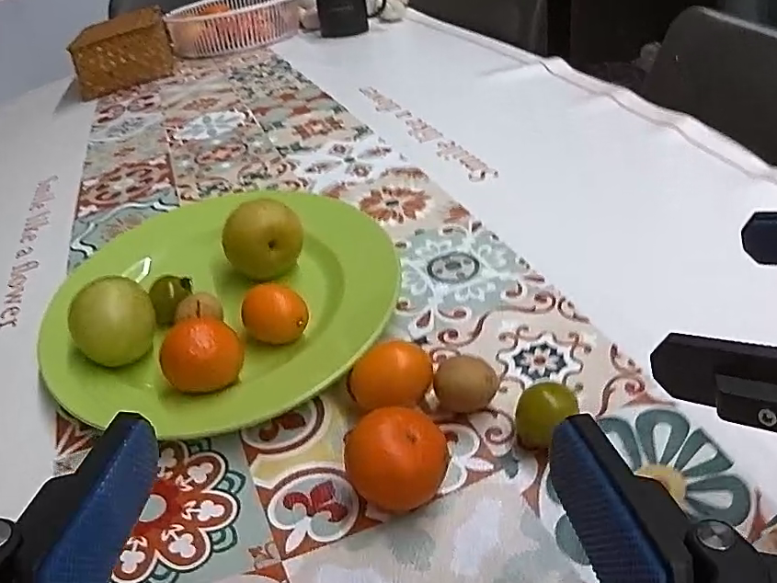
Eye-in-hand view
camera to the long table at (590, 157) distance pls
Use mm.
The camera is 443 millimetres from the long table at (590, 157).
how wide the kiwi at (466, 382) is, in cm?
About 3.0 centimetres.
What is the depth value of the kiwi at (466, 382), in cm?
About 23.8 centimetres from the camera.
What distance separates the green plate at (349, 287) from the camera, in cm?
Looks like 31.7 centimetres.
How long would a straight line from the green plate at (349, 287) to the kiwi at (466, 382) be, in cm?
10.2 centimetres
